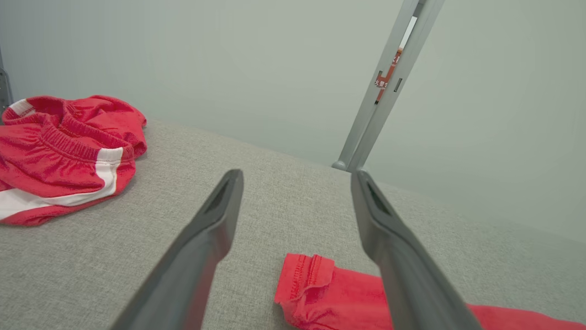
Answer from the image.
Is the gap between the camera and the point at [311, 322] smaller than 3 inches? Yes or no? No.
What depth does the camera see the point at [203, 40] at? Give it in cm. About 64.1 centimetres.
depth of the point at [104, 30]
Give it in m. About 0.640 metres.
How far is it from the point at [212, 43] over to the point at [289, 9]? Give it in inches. About 7.8 inches.
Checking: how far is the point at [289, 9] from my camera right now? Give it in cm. About 60.0 centimetres.
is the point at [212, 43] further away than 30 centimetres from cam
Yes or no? Yes.
